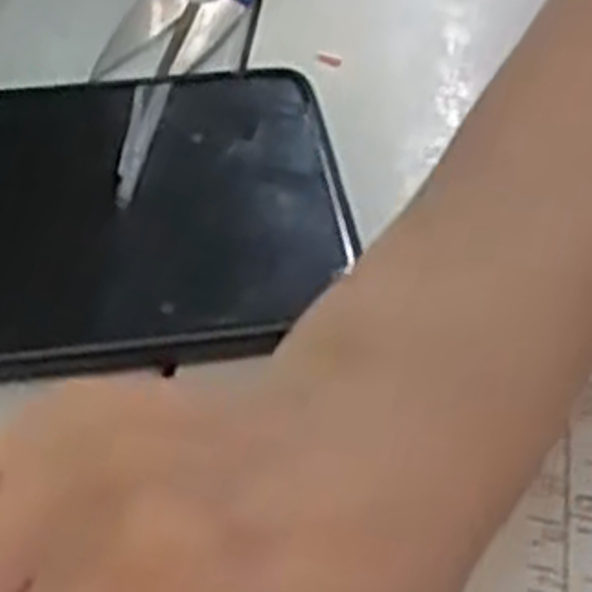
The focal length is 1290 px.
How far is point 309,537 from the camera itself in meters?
0.214

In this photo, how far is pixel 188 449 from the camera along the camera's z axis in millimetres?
217

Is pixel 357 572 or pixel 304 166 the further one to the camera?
pixel 304 166

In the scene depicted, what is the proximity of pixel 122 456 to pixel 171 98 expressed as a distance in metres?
0.124

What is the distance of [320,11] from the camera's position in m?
0.345

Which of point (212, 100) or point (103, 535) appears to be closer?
point (103, 535)

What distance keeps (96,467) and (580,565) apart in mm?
116

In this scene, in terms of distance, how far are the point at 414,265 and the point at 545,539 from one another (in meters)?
0.063

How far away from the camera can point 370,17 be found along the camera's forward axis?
0.351 m

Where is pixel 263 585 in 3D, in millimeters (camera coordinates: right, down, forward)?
(-5, 44, 204)

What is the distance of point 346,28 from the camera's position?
345mm

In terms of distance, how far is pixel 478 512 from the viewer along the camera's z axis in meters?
0.238

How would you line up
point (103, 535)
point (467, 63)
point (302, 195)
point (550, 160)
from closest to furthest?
point (103, 535) → point (550, 160) → point (302, 195) → point (467, 63)

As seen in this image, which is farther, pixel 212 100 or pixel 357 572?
pixel 212 100

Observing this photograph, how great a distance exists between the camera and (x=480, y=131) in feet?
0.948

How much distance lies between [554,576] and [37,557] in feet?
0.389

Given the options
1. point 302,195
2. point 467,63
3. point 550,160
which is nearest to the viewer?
point 550,160

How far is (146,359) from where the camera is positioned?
284 millimetres

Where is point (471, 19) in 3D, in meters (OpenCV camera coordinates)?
(0.048, -0.076, 0.358)

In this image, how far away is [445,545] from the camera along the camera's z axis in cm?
22.9

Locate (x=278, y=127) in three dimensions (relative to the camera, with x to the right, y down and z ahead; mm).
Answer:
(-4, -41, 316)

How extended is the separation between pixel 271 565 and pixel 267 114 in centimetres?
14.0
